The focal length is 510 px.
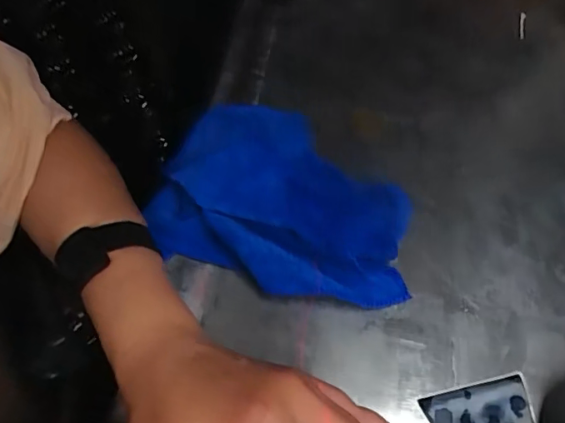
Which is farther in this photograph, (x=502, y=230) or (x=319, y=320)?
(x=502, y=230)

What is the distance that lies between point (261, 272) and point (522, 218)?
0.242 metres

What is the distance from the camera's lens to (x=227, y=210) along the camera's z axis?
15.77 inches

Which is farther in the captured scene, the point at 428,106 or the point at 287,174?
the point at 428,106

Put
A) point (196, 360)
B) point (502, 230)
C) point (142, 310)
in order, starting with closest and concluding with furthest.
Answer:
point (196, 360)
point (142, 310)
point (502, 230)

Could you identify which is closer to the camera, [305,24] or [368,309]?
[368,309]

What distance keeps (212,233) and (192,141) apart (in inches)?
3.71

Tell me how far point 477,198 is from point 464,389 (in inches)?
6.83

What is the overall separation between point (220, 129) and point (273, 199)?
0.098 meters

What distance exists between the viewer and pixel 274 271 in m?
0.386

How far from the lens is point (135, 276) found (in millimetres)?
297

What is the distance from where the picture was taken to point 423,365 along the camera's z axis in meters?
0.381

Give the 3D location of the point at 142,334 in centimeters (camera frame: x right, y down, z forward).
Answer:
(-7.4, 6.5, 26.8)

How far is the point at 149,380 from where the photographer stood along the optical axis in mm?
244

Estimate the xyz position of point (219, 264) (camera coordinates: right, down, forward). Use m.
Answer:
(-0.051, 0.043, 0.410)

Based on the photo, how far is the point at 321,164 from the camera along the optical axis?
411 millimetres

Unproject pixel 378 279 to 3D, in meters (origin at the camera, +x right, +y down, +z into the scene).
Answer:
(0.076, 0.054, 0.401)

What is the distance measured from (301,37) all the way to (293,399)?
419 mm

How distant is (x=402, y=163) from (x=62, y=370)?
0.324 meters

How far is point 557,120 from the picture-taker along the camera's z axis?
52.9 centimetres

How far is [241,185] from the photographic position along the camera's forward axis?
40.2 centimetres

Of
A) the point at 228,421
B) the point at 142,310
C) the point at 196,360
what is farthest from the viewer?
the point at 142,310

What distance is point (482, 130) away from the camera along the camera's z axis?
1.643ft
